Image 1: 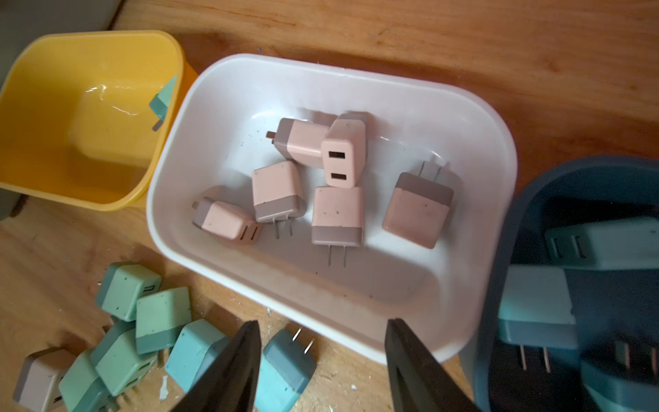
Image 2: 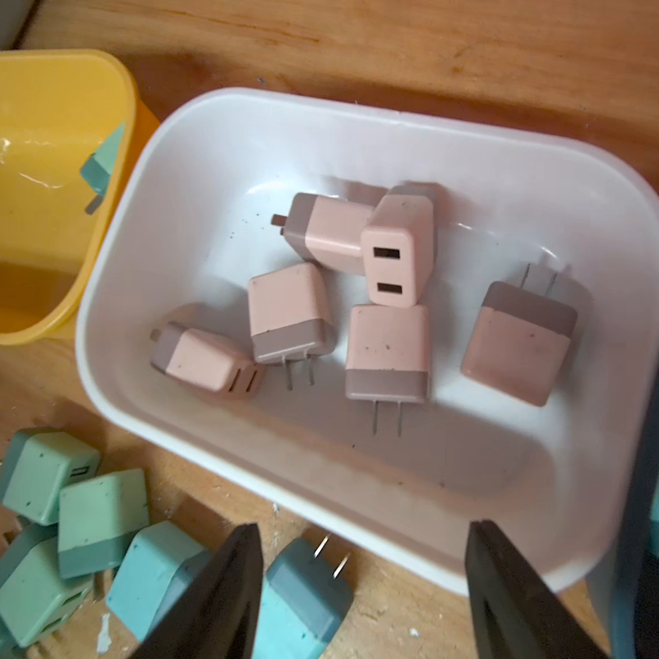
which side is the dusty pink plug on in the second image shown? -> Left.
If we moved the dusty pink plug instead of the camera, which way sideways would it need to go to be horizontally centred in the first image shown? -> Right.
